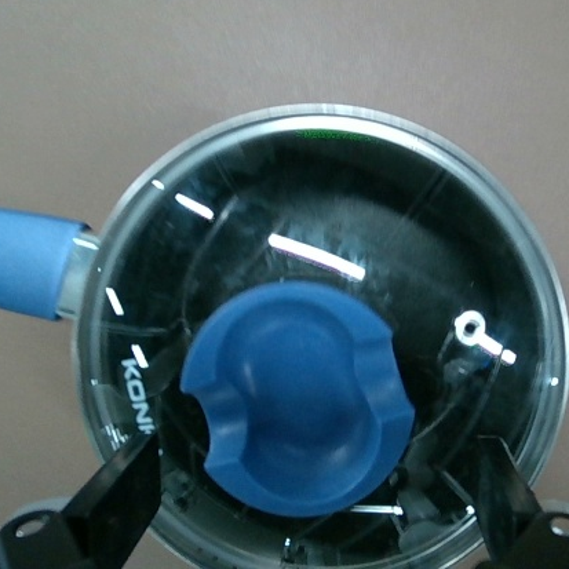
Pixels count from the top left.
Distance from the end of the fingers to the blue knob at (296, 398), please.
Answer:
2.4 cm
